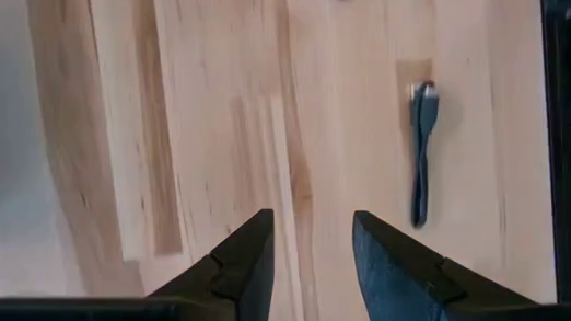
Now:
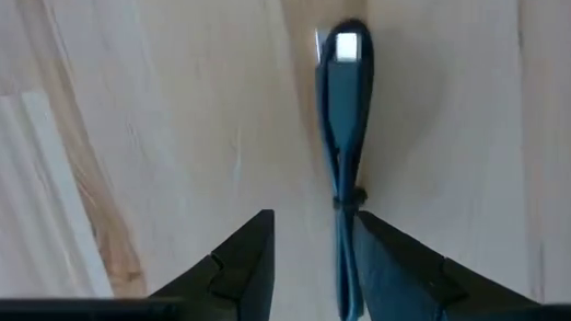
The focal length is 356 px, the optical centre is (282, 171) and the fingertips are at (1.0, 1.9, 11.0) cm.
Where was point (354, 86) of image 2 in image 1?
[433, 107]
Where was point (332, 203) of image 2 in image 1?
[413, 162]
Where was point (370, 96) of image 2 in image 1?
[437, 115]
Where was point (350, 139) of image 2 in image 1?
[428, 131]
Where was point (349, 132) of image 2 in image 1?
[428, 127]
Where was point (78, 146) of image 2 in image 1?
[292, 127]
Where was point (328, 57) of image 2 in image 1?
[421, 95]
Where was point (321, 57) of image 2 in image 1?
[415, 96]
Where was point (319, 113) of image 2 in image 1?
[416, 119]
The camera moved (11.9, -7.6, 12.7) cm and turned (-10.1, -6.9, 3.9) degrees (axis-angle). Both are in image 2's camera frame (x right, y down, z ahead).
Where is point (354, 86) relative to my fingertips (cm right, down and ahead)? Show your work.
Same point in image 1: (433, 107)
Lens distortion: small
With the camera's turn undone = (433, 107) rotated by (10.1, 6.9, -3.9) degrees = (489, 20)
Shift in x = 489 - 354 = 135 px
Pixels from centre = 489 - 282 = 207 px
Depth = (focal length × move right - pixels from centre × move ahead) / shift = (356 × 11.9 - 207 × 12.7) / 135 = (4236.4 - 2628.9) / 135 = 1607.5 / 135 = 11.9 cm
Right of the camera = (x - centre x) × depth / focal length = (354 - 282) × 11.9 / 356 = 2.4 cm
Down from the camera = (y - centre y) × depth / focal length = (86 - 171) × 11.9 / 356 = -2.8 cm
Offset = (right, down, depth) - fingertips = (2.4, -2.8, 11.9) - (1.0, 1.9, 11.0) = (1.4, -4.7, 0.9) cm
Would closing now pinch that exact spot? no
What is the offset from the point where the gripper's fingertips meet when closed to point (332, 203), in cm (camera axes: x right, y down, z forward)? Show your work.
Same point in image 1: (413, 162)
Lens distortion: small
With the camera's turn undone = (413, 162) rotated by (10.1, 6.9, -3.9) degrees = (465, 85)
Shift in x = 465 - 332 = 133 px
Pixels from centre = 465 - 282 = 183 px
Depth = (focal length × move right - pixels from centre × move ahead) / shift = (356 × 11.9 - 183 × 12.7) / 133 = (4236.4 - 2324.1) / 133 = 1912.3 / 133 = 14.4 cm
Right of the camera = (x - centre x) × depth / focal length = (332 - 282) × 14.4 / 356 = 2.0 cm
Down from the camera = (y - centre y) × depth / focal length = (203 - 171) × 14.4 / 356 = 1.3 cm
Offset = (right, down, depth) - fingertips = (2.0, 1.3, 14.4) - (1.0, 1.9, 11.0) = (1.0, -0.6, 3.4) cm
Would closing now pinch that exact spot? no
